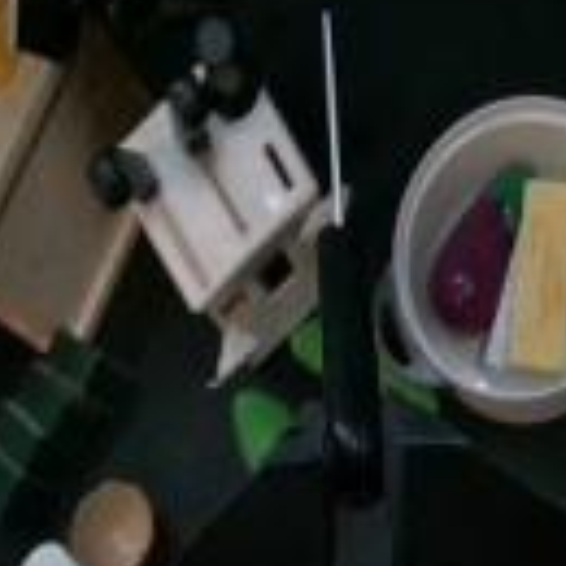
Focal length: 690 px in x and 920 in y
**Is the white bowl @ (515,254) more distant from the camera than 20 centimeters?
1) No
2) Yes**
2

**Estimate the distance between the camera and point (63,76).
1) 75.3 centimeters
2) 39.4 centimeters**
2

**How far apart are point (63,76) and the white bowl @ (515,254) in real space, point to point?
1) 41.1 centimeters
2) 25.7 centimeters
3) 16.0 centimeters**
2

